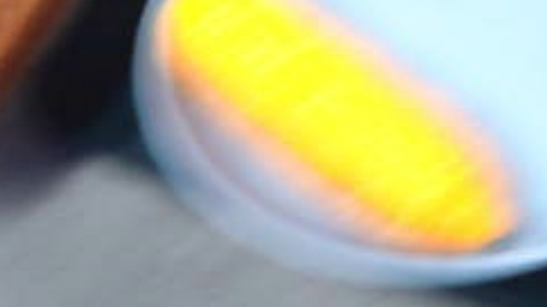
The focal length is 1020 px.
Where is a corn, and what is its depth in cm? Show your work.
Location: (365, 134)
Edge pixels: (295, 174), (383, 57)
Apparent span = √((383 − 295)² + (174 − 57)²) = 146 px
True span ≈ 4.6 cm
Distance = focal length × true span / apparent span = 1020 × 4.6 / 146 = 32.1 cm
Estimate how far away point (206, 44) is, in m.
0.333
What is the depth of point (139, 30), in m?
0.405
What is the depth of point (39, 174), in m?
0.383
